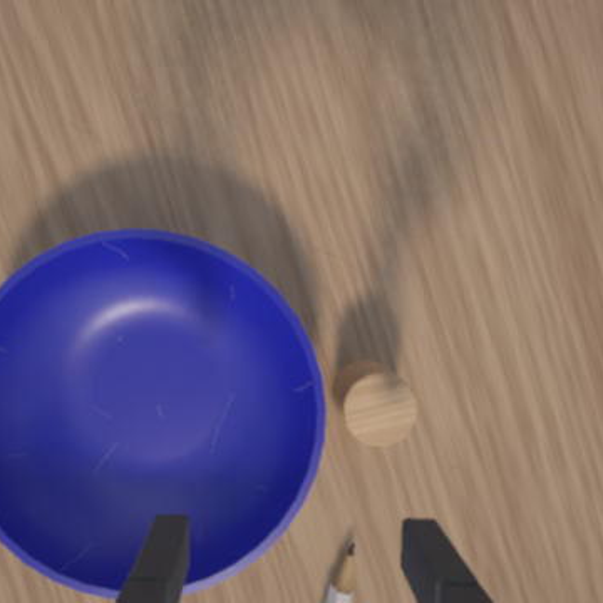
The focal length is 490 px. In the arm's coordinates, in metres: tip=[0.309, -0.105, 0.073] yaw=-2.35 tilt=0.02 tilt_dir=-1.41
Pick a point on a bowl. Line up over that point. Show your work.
Bowl: pixel (136, 409)
Going straight down, the gripper lands at: (285, 478)
Error right in the image ≈ -0.058 m
Error up in the image ≈ 0.019 m
Image right, in the arm's axes = (cos(yaw), sin(yaw)) = (cos(-2.35), sin(-2.35)) = (-0.703, -0.711)
Image up, in the arm's axes = (-sin(yaw), cos(yaw)) = (0.711, -0.703)
Move = error right × image right + error up × image up = -0.058 × (-0.703, -0.711) + 0.019 × (0.711, -0.703) = (0.054, 0.028) m
New position = tip + move = (0.309, -0.105) + (0.054, 0.028) = (0.363, -0.077) m
Distance to move = √(0.054² + 0.028²) = 0.061 m
Lined up before the move (within 0.02 m)? 0.061 ≥ 0.02, so no
